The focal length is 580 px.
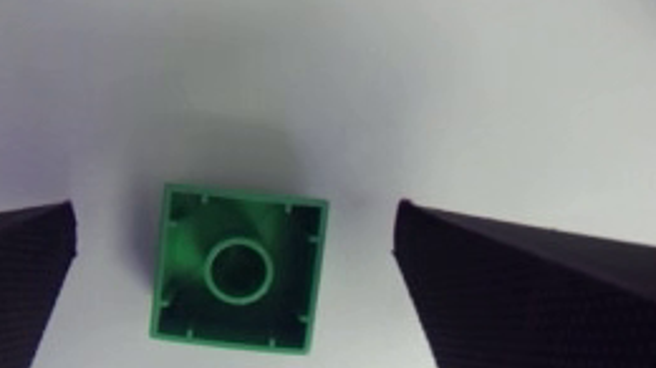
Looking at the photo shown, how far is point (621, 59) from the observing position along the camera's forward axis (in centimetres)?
14.4

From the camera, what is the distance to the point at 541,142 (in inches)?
5.55

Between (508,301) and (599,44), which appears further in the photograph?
(599,44)

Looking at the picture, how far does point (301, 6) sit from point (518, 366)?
0.310 feet

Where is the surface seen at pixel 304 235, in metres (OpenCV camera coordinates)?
(-0.005, 0.011, 0.117)

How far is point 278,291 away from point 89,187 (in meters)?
0.050

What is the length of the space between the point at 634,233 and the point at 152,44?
0.138 meters

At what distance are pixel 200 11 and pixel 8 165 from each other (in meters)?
0.060

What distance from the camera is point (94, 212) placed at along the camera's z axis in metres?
0.126

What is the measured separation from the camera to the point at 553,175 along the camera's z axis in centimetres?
14.2

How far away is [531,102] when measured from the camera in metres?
0.140

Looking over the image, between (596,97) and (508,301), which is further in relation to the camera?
(596,97)

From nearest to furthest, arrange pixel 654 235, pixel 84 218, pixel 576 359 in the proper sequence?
pixel 576 359
pixel 84 218
pixel 654 235

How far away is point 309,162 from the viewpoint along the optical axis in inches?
5.23

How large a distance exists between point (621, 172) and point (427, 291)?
0.079 meters

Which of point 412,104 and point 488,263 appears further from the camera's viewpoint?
point 412,104

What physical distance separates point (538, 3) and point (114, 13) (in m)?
0.109

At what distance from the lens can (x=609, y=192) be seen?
0.473 ft

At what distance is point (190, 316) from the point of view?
11.5 centimetres

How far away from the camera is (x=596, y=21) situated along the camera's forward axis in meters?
0.143

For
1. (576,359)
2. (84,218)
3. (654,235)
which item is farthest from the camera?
(654,235)

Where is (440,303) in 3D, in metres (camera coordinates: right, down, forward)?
(0.020, 0.021, 0.098)

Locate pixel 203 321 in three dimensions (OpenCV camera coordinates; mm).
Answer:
(-25, 29, 114)
